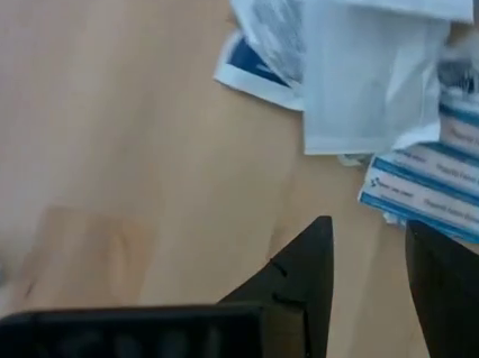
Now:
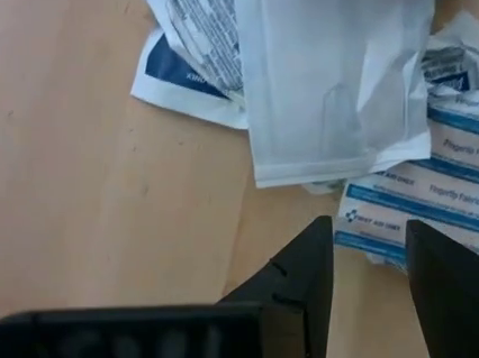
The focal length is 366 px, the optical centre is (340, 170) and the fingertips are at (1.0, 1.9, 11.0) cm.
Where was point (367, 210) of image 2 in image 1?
[387, 179]
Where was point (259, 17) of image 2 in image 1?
[319, 30]
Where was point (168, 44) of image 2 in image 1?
[245, 42]
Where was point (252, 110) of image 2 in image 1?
[308, 97]
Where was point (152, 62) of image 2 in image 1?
[232, 54]
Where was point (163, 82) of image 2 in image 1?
[240, 70]
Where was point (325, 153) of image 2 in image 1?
[359, 132]
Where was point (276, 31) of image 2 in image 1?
[330, 40]
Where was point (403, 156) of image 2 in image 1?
[417, 139]
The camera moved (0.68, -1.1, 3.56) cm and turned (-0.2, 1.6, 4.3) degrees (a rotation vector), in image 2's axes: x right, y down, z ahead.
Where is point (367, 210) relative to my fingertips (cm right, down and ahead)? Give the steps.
Same point in image 1: (387, 179)
Lens distortion: small
Without the rotation = (387, 179) rotated by (0.2, -1.6, -4.3) degrees = (377, 175)
Shift in y = 175 - 210 = -35 px
Pixels from centre = 175 - 170 = 5 px
Depth = (focal length × move down - pixels from centre × move ahead) / shift = (366 × (-1.1) - 5 × 3.56) / (-35) = (-402.6 - 17.8) / (-35) = -420.4 / (-35) = 12.0 cm
Right of the camera = (x - centre x) × depth / focal length = (367 - 340) × 12.0 / 366 = 0.9 cm
Down from the camera = (y - centre y) × depth / focal length = (210 - 170) × 12.0 / 366 = 1.3 cm
From the fingertips = (right, down, depth) - fingertips = (0.9, 1.3, 12.0) - (1.0, 1.9, 11.0) = (-0.1, -0.6, 1.0) cm
Between the fingers? maybe
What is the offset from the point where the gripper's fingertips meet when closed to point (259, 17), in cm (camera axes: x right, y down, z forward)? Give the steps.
Same point in image 1: (319, 30)
Lens distortion: small
Without the rotation = (319, 30) rotated by (0.2, -1.6, -4.3) degrees = (298, 31)
Shift in x = 298 - 259 = 39 px
Pixels from centre = 298 - 340 = -42 px
Depth = (focal length × move right - pixels from centre × move ahead) / shift = (366 × 0.68 - (-42) × 3.56) / 39 = (248.88 - (-149.52)) / 39 = 398.4 / 39 = 10.2 cm
Right of the camera = (x - centre x) × depth / focal length = (259 - 340) × 10.2 / 366 = -2.3 cm
Down from the camera = (y - centre y) × depth / focal length = (17 - 170) × 10.2 / 366 = -4.3 cm
From the fingertips = (right, down, depth) - fingertips = (-2.3, -4.3, 10.2) - (1.0, 1.9, 11.0) = (-3.3, -6.2, -0.8) cm
Between the fingers? no
